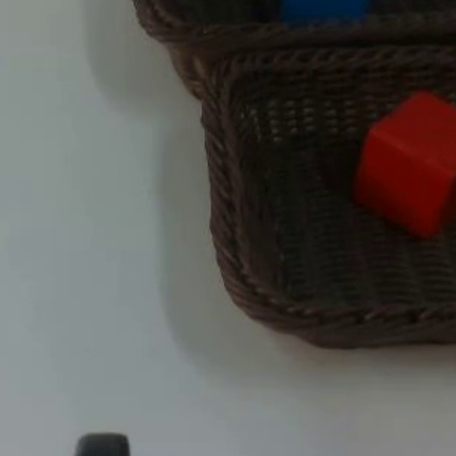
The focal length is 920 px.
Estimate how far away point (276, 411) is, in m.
0.444
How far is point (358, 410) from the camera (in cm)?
44.4
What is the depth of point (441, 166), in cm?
45.8
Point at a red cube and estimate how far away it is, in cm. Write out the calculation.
Position in the image: (428, 154)
Opposite edges: (392, 220), (454, 106)
Span in pixels = √((454 - 392)² + (220 - 106)²) = 130 px
True span ≈ 6.6 cm
Distance from the camera = focal length · true span / span in pixels = 920 · 6.6 / 130 = 46.7 cm
